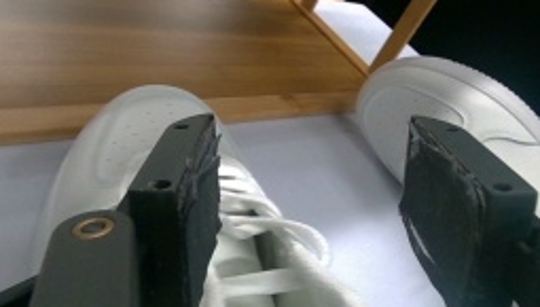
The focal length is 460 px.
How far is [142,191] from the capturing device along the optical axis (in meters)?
0.078

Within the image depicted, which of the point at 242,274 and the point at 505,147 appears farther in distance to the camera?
the point at 505,147

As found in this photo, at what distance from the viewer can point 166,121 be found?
0.232 metres

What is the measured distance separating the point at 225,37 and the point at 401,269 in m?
0.265

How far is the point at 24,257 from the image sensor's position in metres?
0.214

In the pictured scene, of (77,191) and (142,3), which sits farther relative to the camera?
(142,3)

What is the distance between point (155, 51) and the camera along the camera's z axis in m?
0.372

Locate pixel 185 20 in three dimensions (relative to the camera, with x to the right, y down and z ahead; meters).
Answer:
(-0.079, -0.125, 0.431)

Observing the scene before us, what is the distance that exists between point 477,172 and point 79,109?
10.13 inches

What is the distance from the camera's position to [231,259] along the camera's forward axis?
0.596ft

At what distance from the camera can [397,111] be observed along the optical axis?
360 mm

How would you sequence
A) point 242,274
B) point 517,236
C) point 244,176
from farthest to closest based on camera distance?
point 244,176 > point 242,274 > point 517,236

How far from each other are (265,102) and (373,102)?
89 millimetres

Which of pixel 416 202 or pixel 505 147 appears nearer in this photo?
pixel 416 202

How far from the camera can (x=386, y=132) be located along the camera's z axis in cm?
37.1

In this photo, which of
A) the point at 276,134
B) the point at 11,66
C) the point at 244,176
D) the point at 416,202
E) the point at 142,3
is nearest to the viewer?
the point at 416,202

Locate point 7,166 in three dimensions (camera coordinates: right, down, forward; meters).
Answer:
(-0.138, 0.007, 0.244)

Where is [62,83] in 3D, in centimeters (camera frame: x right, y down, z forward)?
(-13.5, -4.5, 30.1)

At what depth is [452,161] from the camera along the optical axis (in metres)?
0.089

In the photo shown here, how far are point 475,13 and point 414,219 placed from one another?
4.273ft

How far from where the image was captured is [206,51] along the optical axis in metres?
0.405

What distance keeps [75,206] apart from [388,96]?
25.6cm

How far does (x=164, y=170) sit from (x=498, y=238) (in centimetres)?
6.0
